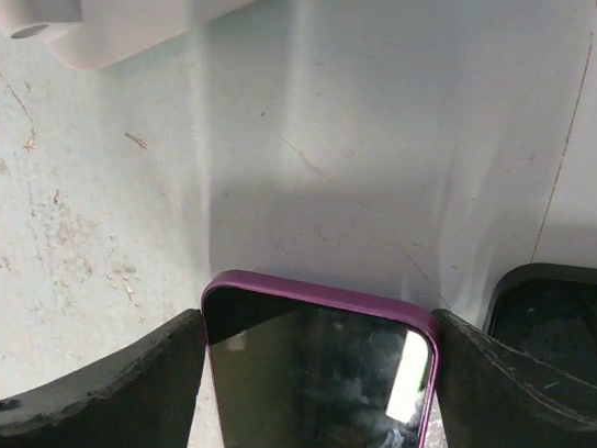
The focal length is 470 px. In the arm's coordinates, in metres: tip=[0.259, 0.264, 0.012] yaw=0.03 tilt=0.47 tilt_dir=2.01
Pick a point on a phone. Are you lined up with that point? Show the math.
Phone: at (325, 350)
Going straight down, the gripper lands at: (315, 321)
Offset right in the image ≈ 0.006 m
Offset up in the image ≈ -0.004 m
Image right, in the arm's axes = (cos(yaw), sin(yaw)) = (cos(0.03), sin(0.03)) = (1.000, 0.030)
Image up, in the arm's axes = (-sin(yaw), cos(yaw)) = (-0.030, 1.000)
Move = offset right · image right + offset up · image up = 0.006 · (1.000, 0.030) + (-0.004) · (-0.030, 1.000) = (0.006, -0.004) m
New position = tip + move = (0.259, 0.264) + (0.006, -0.004) = (0.265, 0.260) m
Distance to move = √(0.006² + (-0.004)²) = 0.007 m
Lined up (within 0.02 m)? 0.007 < 0.02, so yes
